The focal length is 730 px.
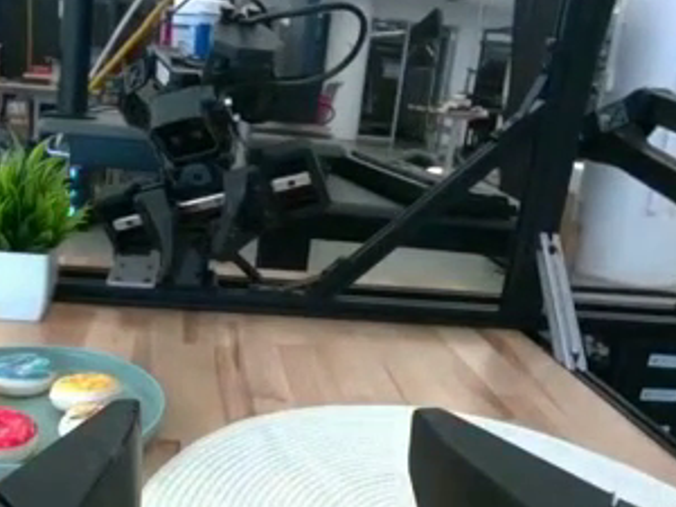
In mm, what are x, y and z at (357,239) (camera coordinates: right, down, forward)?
(17, -13, 780)

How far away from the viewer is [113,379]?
1.500ft

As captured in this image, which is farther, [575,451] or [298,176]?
[298,176]

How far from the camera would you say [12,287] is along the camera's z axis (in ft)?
1.859

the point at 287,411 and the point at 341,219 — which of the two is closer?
the point at 287,411

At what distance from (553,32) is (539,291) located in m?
0.243

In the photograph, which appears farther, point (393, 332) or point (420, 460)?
point (393, 332)

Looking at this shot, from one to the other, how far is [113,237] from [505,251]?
0.406m

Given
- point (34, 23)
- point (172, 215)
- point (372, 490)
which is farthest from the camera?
point (34, 23)

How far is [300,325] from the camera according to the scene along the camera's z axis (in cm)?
64.3

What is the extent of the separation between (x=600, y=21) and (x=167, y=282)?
45.1 cm

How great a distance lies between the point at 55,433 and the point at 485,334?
0.409 metres

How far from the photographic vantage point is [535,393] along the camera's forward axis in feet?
1.888

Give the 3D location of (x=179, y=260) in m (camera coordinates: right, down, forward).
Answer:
(-0.142, 0.006, 0.639)

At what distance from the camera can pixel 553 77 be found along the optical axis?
28.53 inches

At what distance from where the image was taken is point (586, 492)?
0.270 feet

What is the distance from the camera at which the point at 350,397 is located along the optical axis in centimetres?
51.8

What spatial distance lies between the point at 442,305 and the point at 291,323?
0.515ft

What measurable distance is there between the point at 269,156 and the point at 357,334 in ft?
0.558

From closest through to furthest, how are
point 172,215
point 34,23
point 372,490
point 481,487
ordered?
point 481,487 → point 372,490 → point 172,215 → point 34,23

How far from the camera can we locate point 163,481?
374 millimetres

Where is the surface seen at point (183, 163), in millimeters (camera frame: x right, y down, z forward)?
(-125, -72, 584)

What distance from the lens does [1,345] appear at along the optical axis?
512mm
